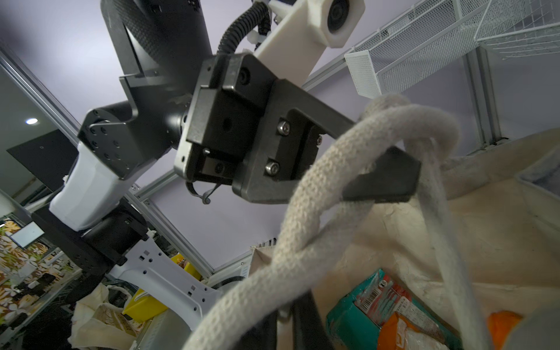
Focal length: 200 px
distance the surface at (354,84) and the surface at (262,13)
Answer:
about 45.3 centimetres
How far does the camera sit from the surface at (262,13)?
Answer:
about 13.7 centimetres
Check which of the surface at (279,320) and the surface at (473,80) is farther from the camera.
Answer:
the surface at (473,80)
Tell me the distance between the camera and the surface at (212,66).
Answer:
about 10.0 centimetres
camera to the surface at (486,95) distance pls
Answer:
about 51.2 centimetres
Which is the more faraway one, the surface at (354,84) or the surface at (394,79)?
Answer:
the surface at (354,84)
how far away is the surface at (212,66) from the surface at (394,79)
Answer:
about 38.4 centimetres
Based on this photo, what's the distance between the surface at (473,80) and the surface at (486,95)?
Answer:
about 5.2 centimetres
